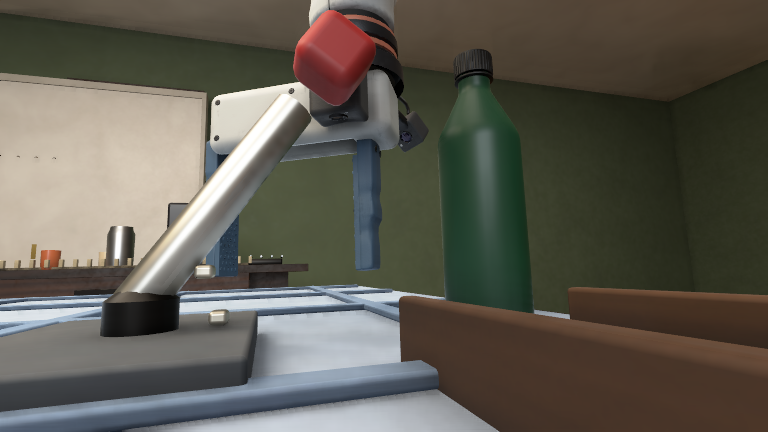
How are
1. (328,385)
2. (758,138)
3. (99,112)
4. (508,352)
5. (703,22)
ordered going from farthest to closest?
(758,138), (703,22), (99,112), (328,385), (508,352)

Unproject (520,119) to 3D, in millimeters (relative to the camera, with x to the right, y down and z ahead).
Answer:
(1390, -982, 3910)

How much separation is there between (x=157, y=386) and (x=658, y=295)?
0.528 feet

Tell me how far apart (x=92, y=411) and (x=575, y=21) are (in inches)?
144.62

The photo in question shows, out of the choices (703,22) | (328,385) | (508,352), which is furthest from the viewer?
(703,22)

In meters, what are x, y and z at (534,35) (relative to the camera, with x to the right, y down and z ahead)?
(1.247, -1.496, 3.182)

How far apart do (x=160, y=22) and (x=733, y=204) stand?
217.34 inches

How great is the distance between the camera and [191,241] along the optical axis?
16.3 cm

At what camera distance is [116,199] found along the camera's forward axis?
2677 millimetres

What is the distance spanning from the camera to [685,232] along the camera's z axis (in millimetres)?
4357

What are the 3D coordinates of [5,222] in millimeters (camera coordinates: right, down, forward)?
(-2441, 42, 2477)

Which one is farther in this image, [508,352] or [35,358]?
[35,358]

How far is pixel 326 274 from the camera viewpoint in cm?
312.3

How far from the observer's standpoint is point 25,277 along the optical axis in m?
1.69

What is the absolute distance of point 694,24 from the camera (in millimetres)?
3098

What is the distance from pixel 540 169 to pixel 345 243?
214.6cm

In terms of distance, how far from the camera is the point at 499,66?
3659 mm

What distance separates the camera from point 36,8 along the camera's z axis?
2692 millimetres

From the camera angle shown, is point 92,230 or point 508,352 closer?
point 508,352

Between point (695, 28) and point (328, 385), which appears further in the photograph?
point (695, 28)

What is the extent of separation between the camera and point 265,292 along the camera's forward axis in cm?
74.2

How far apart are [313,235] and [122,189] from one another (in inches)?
54.29
